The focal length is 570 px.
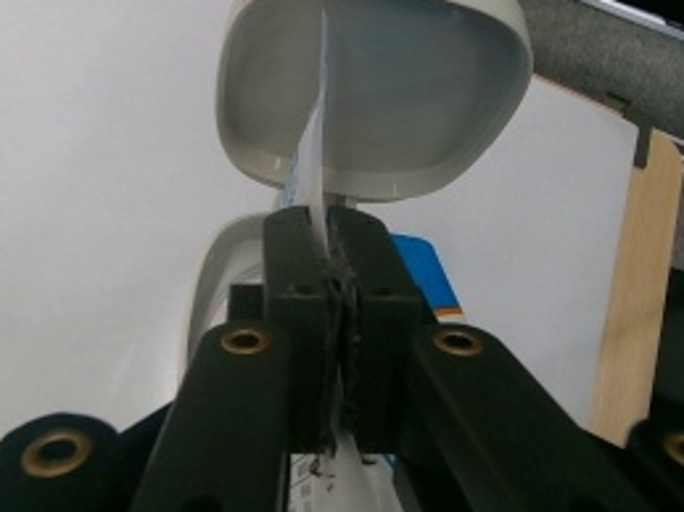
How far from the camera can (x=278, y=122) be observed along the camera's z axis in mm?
163

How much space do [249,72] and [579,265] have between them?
0.819 ft

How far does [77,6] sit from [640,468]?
0.358m

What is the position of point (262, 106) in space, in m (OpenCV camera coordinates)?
(-0.022, -0.041, 0.157)

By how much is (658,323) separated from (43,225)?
33.4 centimetres

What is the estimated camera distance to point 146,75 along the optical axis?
31.2cm

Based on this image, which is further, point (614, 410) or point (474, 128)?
point (614, 410)

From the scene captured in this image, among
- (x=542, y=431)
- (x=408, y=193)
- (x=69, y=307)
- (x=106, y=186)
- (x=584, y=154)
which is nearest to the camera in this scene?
(x=542, y=431)

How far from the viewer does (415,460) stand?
82 mm

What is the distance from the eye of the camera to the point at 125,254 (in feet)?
0.873

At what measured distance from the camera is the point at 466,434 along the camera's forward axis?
2.53 inches

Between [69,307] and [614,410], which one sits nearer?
[69,307]

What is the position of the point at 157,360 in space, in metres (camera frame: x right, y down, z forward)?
(-0.084, 0.047, 0.250)

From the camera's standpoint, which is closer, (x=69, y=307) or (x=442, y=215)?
(x=69, y=307)

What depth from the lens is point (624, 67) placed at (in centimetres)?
139.2

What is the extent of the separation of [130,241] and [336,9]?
0.180 m

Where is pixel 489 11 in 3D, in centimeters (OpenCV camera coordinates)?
(3.0, -5.1, 12.4)

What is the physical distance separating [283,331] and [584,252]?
0.296 metres

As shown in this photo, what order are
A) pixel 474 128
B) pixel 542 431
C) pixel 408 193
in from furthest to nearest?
pixel 408 193, pixel 474 128, pixel 542 431

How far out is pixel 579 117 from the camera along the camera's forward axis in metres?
0.381

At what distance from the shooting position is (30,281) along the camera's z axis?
0.816ft

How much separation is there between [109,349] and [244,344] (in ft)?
0.630

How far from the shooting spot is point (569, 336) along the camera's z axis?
0.313 m
